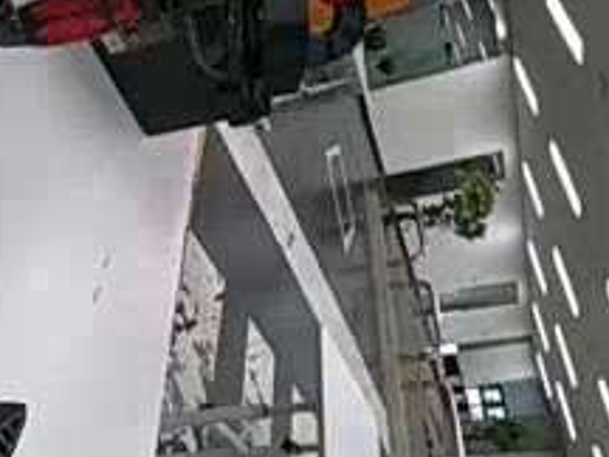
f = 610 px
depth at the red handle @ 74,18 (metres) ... 0.40
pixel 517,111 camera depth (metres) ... 9.32
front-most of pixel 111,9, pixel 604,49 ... pixel 111,9
